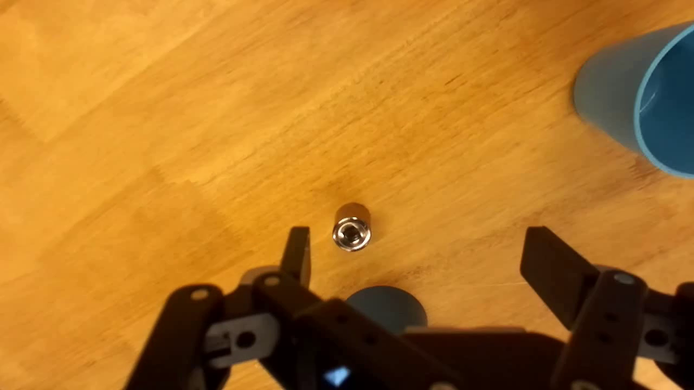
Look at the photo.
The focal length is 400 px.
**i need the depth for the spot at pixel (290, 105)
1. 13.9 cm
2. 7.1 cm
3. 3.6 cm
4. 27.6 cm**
4

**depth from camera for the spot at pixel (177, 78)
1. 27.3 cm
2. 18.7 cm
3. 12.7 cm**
1

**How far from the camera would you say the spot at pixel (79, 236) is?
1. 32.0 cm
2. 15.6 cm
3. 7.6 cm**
1

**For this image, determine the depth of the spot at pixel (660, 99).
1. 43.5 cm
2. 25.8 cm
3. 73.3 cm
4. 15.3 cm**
2

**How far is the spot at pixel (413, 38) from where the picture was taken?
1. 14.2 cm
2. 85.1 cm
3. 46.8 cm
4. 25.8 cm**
4

